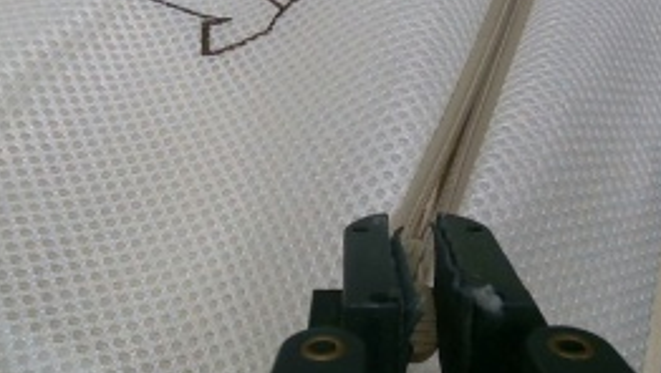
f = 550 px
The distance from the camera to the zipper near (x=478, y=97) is one hundred seventy-nine millimetres.
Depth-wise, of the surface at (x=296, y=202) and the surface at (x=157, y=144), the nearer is the surface at (x=296, y=202).
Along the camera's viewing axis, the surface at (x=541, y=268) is one hundred fifty-three millimetres out.
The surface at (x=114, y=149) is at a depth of one hundred seventy millimetres.
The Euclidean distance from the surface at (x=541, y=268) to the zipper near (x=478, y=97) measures sixty millimetres.
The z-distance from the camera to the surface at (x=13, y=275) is one hundred forty millimetres.
